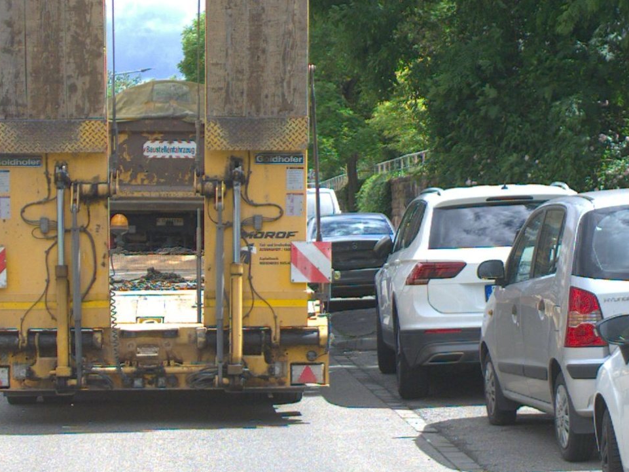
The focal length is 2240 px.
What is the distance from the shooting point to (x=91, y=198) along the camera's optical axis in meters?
15.3

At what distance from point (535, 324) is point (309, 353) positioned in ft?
6.11

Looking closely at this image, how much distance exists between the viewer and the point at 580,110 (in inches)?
996

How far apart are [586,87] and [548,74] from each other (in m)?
0.58

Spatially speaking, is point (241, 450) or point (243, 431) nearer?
point (241, 450)

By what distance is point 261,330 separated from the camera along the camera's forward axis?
605 inches

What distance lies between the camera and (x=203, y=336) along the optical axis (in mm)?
15594

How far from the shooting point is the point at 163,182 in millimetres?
26532

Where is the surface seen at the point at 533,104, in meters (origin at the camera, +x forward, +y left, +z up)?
(26.25, -2.54, 1.52)

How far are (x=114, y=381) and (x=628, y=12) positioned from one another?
10.7 meters

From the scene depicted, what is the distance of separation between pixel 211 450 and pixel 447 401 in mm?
3693

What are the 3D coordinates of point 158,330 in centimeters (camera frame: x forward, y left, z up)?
(1581, 110, -66)

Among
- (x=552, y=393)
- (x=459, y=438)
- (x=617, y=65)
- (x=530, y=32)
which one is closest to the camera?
(x=552, y=393)

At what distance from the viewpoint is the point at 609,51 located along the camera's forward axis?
84.3 ft

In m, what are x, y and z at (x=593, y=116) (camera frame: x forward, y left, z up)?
(25.14, -3.10, 1.31)

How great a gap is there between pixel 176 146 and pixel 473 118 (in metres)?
3.50

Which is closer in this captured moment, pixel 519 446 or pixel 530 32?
pixel 519 446

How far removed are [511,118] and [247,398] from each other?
11.0m

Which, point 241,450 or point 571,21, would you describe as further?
point 571,21

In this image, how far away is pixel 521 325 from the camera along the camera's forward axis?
49.7 feet

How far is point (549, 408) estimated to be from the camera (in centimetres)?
1434

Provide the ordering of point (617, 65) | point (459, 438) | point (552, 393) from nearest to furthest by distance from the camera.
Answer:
1. point (552, 393)
2. point (459, 438)
3. point (617, 65)

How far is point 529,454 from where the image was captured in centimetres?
1386
